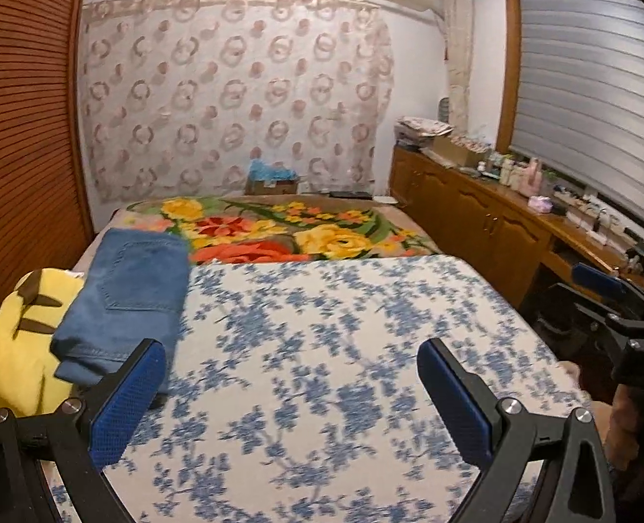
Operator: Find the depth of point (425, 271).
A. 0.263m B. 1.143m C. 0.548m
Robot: C.
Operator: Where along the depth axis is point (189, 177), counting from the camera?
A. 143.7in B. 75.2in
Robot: B.
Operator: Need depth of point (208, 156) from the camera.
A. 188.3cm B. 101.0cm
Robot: A.
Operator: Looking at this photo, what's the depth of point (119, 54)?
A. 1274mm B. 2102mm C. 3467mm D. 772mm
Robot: A.
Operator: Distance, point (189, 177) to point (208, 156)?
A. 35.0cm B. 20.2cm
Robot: B.
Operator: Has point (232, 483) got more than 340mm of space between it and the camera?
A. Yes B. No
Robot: B.
